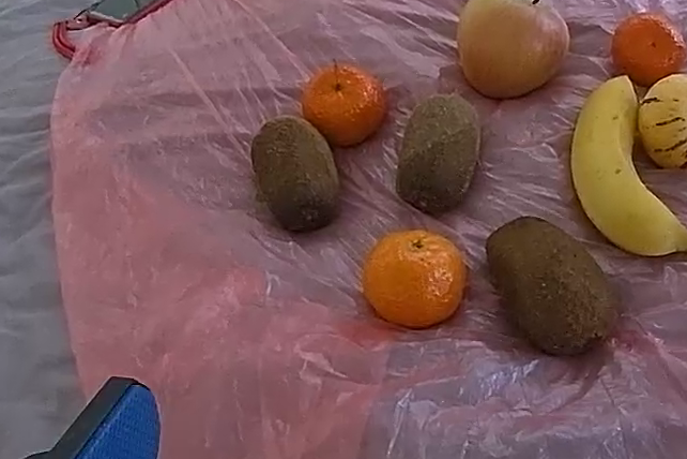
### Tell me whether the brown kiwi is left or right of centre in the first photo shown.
Right.

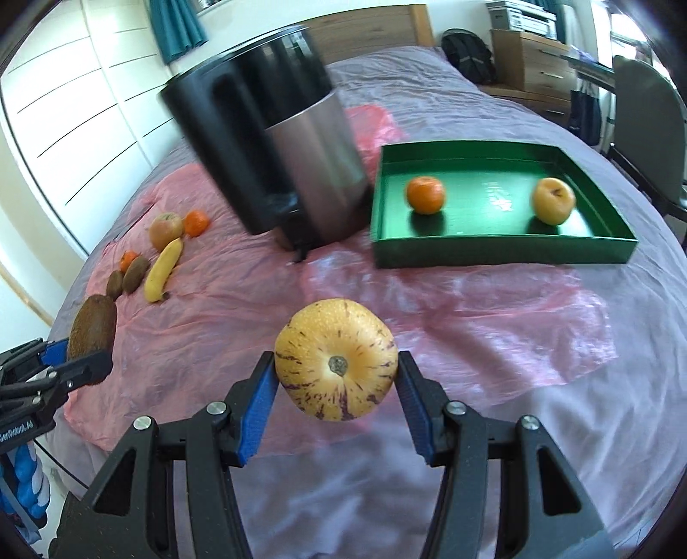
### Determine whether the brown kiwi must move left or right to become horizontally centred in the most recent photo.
Right.

